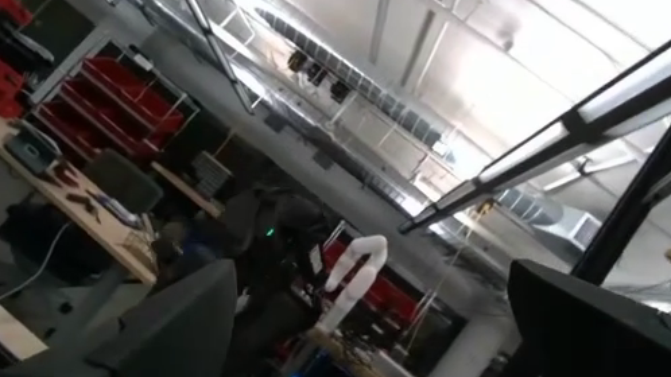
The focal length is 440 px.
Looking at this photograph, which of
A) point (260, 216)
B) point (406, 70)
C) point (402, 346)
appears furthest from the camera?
point (402, 346)

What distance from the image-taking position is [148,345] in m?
0.065

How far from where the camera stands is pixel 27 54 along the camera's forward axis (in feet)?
9.082

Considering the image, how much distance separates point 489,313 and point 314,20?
12.313 ft

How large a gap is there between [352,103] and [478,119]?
159.5 centimetres

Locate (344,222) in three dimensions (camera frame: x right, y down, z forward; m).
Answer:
(0.102, 0.405, 5.105)

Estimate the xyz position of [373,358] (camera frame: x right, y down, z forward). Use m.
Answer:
(0.231, 1.026, 2.578)

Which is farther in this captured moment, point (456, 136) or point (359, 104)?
point (359, 104)

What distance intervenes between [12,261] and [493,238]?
4.389 meters

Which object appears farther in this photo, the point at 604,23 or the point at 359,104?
the point at 359,104

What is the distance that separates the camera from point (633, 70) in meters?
1.465

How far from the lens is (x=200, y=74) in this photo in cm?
524.4

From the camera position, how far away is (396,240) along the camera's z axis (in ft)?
16.840

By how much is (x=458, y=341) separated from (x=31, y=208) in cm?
416.7

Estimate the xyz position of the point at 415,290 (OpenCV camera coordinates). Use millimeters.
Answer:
(913, 1162, 4927)

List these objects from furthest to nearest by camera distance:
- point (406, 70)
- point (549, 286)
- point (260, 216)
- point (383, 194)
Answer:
point (383, 194) > point (406, 70) > point (260, 216) > point (549, 286)

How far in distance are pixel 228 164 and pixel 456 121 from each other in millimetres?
2588

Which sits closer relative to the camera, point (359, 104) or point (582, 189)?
point (582, 189)

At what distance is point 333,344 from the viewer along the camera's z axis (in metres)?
2.466

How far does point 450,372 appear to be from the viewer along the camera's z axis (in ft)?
15.145

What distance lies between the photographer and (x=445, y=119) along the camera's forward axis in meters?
4.170

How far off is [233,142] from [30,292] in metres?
2.814

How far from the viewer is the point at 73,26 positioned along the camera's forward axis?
4.949 metres
